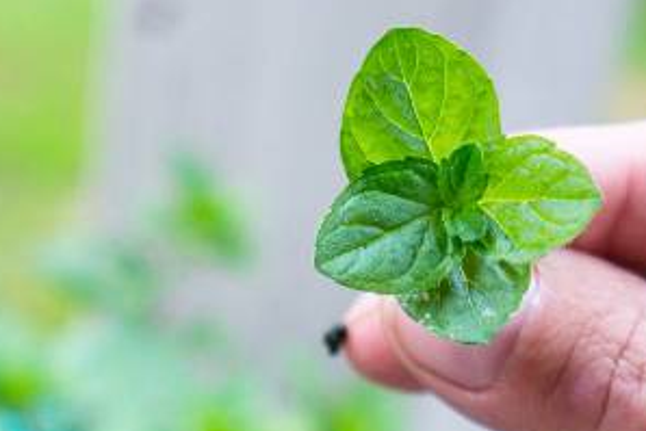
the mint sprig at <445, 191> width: 3.5 cm
